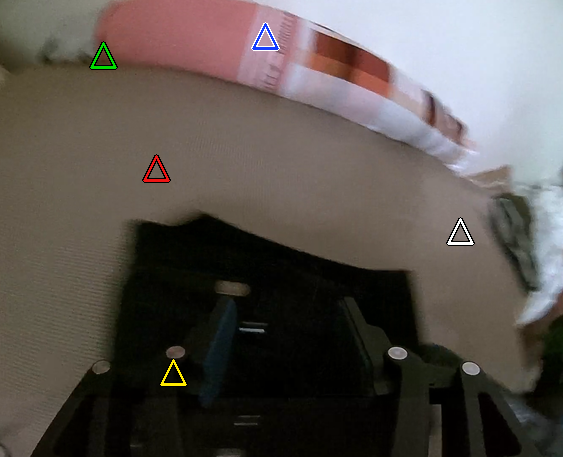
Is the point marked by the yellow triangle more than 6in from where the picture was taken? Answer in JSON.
{"result": false}
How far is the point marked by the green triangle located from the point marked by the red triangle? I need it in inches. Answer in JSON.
{"result_in": 12.5}
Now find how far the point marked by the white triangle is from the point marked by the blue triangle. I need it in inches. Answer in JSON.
{"result_in": 20.6}
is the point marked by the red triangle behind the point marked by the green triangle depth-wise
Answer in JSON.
{"result": false}
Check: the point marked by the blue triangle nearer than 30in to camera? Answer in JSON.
{"result": true}
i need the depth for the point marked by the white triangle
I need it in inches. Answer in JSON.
{"result_in": 17.8}
